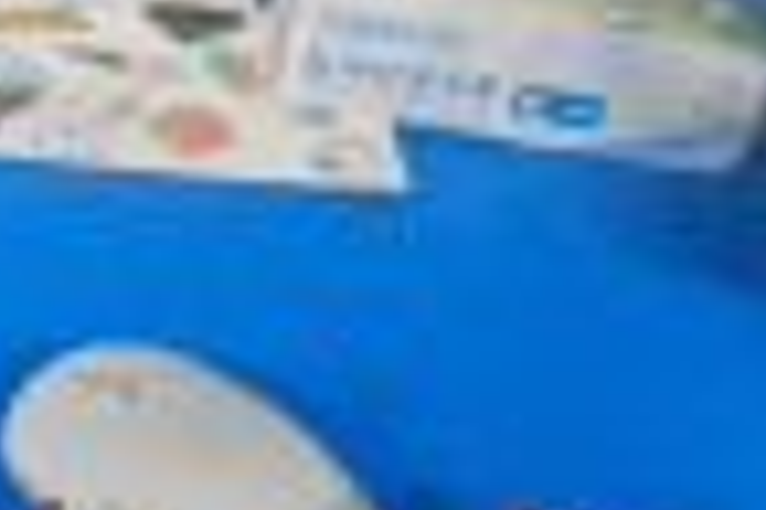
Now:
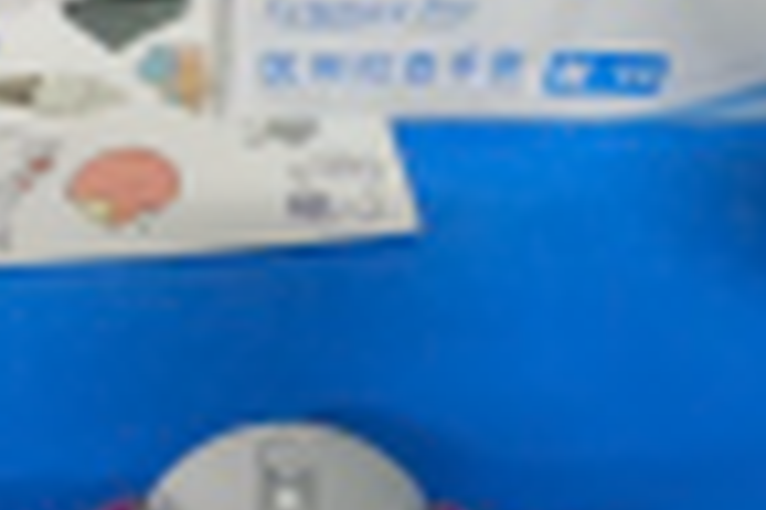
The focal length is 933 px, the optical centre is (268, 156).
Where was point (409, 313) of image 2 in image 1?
[397, 242]
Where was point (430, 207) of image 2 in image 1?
[419, 183]
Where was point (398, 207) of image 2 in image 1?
[394, 176]
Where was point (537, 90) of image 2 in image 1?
[504, 112]
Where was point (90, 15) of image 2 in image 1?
[164, 20]
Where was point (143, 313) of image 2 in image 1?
[202, 212]
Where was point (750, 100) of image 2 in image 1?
[669, 148]
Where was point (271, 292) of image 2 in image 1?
[297, 214]
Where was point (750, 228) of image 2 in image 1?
[658, 233]
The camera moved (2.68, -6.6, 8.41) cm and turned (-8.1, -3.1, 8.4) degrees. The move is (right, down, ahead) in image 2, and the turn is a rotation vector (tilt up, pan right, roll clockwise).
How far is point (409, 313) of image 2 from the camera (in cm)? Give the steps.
In image 1: (397, 242)
Lens distortion: small
With the camera's turn undone = (397, 242) rotated by (8.1, 3.1, -8.4) degrees = (450, 87)
Parallax in y = 87 − 313 = -226 px
Pixels from centre = 87 − 156 = -69 px
Depth = (focal length × move down − pixels from centre × move ahead) / parallax = (933 × (-6.6) − (-69) × 8.41) / (-226) = (-6157.8 − (-580.29)) / (-226) = -5577.51 / (-226) = 24.7 cm
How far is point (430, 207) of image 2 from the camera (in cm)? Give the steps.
In image 1: (419, 183)
Lens distortion: small
With the camera's turn undone = (419, 183) rotated by (8.1, 3.1, -8.4) degrees = (465, 24)
Parallax in y = 24 − 207 = -183 px
Pixels from centre = 24 − 156 = -132 px
Depth = (focal length × move down − pixels from centre × move ahead) / parallax = (933 × (-6.6) − (-132) × 8.41) / (-183) = (-6157.8 − (-1110.12)) / (-183) = -5047.68 / (-183) = 27.6 cm
